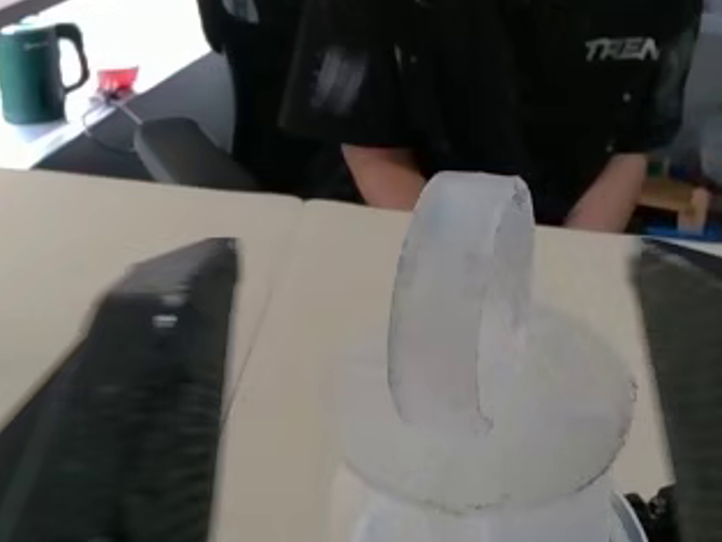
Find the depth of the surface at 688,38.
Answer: 39.9 inches.
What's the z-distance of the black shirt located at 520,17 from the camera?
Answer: 36.0 inches.
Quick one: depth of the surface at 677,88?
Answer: 41.1 inches.
